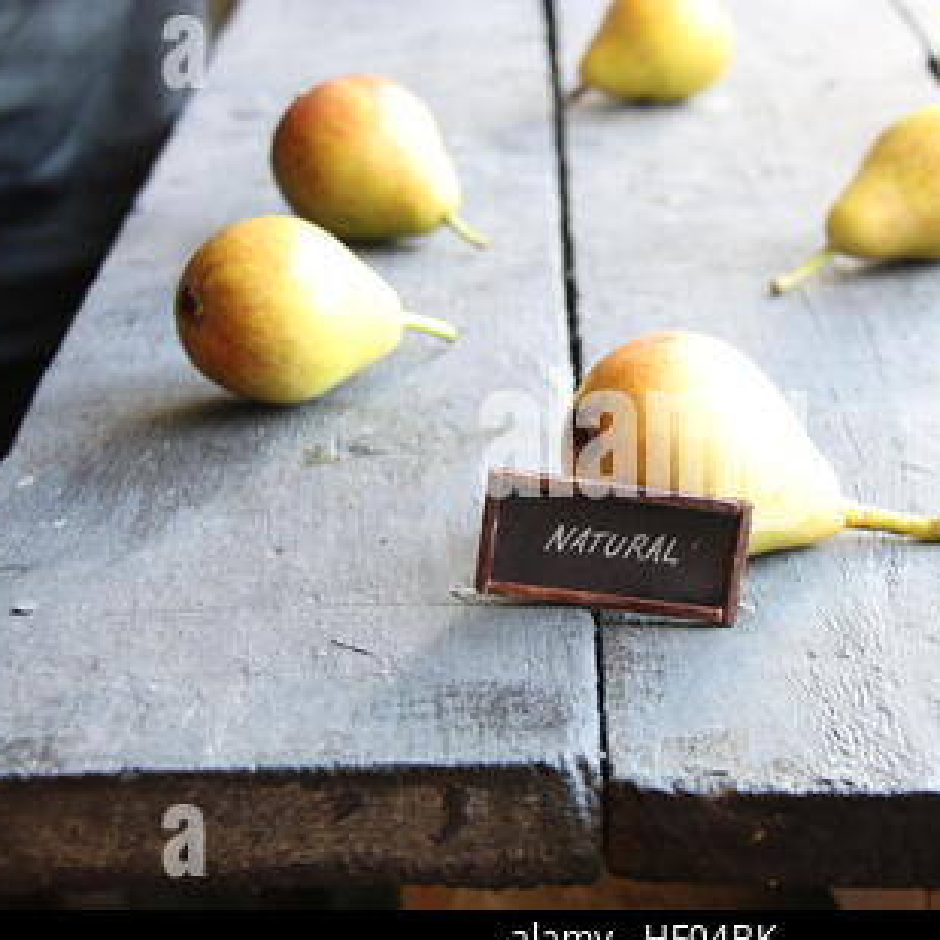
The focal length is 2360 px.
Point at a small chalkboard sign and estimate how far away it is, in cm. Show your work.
Position in the image: (614, 547)
Endpoints: (483, 532), (744, 565)
Size in pixels = √((744 − 483)² + (565 − 532)²) = 263 px
Actual size ≈ 7.0 cm
Distance = focal length × actual size ÷ size in pixels = 2360 × 7.0 ÷ 263 = 62.8 cm
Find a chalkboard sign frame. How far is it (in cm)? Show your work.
Position in the image: (617, 495)
Endpoints: (483, 526), (744, 565)
Size in pixels = √((744 − 483)² + (565 − 526)²) = 264 px
Actual size ≈ 6.9 cm
Distance = focal length × actual size ÷ size in pixels = 2360 × 6.9 ÷ 264 = 61.7 cm
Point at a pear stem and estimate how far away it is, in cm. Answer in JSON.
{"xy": [905, 523], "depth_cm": 65.8}
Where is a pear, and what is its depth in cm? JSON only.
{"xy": [717, 441], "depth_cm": 64.4}
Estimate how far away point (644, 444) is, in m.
0.640
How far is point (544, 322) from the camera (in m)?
0.799
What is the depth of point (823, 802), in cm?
57.8
